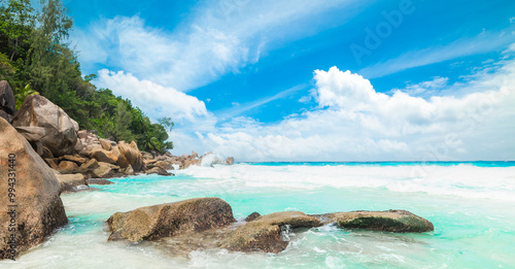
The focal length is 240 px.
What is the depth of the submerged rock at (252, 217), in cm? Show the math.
Edges: (244, 220), (259, 213)
Real size ≈ 42.0 cm
Apparent size = sqrt((259 - 244)^2 + (220 - 213)^2) = 17 px
Depth = focal length * real size / apparent size = 240 * 42.0 / 17 = 592.9 cm
